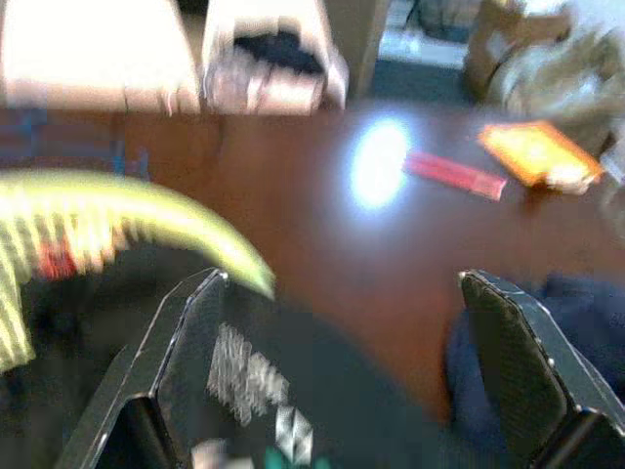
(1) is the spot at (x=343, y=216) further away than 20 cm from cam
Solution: Yes
